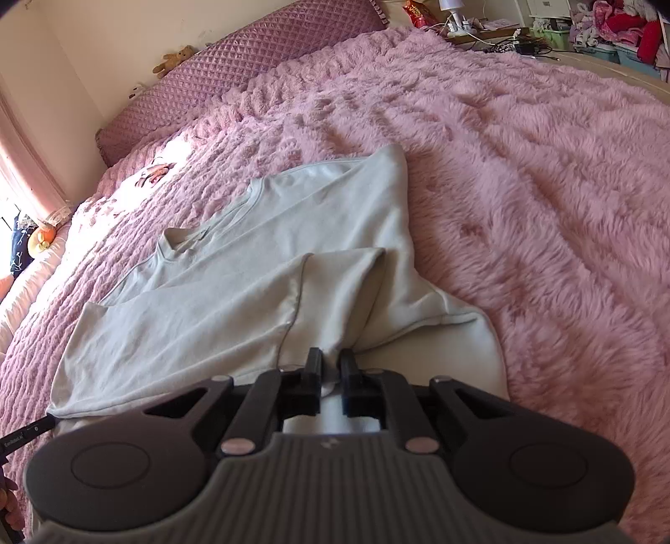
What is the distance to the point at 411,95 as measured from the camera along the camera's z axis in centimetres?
47.9

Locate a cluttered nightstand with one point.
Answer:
(481, 25)

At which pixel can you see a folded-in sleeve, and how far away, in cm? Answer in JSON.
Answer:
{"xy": [347, 285], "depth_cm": 18.7}

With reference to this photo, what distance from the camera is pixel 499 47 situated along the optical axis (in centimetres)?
78.3

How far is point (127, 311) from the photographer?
0.329 m

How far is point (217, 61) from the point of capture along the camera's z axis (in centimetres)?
146.8

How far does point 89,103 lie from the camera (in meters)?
1.586

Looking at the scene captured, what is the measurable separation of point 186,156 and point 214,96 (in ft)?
1.807

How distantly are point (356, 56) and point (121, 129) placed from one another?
1660 millimetres

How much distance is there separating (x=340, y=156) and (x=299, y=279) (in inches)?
8.58

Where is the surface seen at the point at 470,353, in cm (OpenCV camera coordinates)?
(6.7, 3.5, 13.6)

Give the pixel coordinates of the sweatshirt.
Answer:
(235, 293)

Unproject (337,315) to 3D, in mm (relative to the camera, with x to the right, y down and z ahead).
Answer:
(4, 19, 166)

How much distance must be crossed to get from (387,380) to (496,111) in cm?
36.2

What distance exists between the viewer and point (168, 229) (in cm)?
44.6

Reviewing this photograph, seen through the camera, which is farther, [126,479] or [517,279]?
[517,279]

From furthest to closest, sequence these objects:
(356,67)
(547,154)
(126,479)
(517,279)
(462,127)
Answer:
(356,67) > (462,127) > (547,154) > (517,279) > (126,479)

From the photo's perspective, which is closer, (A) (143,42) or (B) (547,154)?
(B) (547,154)

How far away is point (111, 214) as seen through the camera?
118.7cm

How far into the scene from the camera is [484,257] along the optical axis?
0.171 meters
